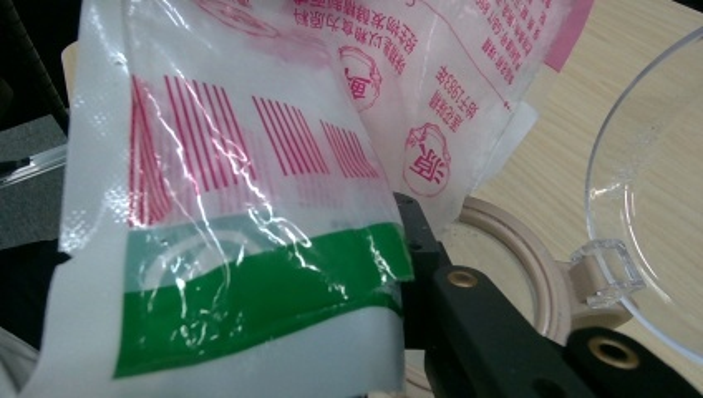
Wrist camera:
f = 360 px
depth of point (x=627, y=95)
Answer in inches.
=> approximately 4.0 inches
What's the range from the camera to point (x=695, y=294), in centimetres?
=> approximately 20.9 centimetres
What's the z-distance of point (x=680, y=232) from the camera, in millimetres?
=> approximately 232 millimetres
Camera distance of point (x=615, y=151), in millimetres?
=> approximately 112 millimetres
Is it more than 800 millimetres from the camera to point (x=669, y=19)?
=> no
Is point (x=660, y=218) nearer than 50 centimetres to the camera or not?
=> yes
